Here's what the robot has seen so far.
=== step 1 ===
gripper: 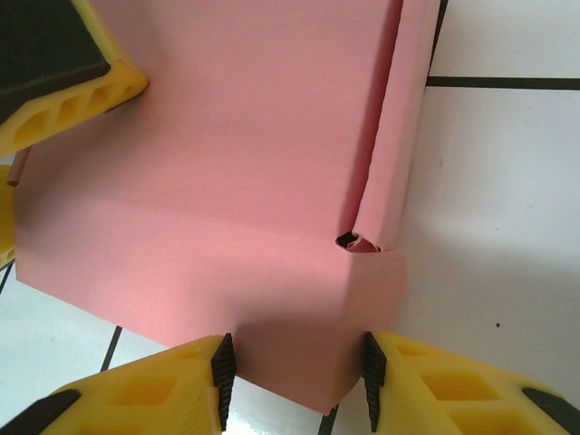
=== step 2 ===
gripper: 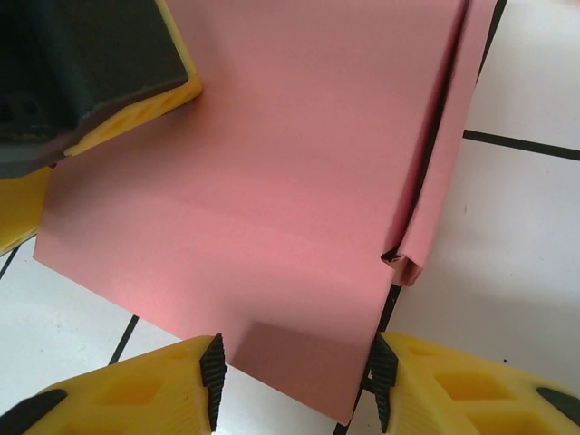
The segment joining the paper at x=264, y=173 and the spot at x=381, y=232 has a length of 37 mm.
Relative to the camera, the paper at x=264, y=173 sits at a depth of 104 mm.
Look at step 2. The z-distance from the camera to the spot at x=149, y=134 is 125 mm.
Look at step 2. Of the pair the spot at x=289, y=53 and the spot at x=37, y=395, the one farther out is the spot at x=289, y=53.
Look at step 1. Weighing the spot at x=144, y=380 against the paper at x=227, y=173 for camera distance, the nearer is the spot at x=144, y=380.
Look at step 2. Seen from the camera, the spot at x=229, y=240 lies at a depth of 105 mm.
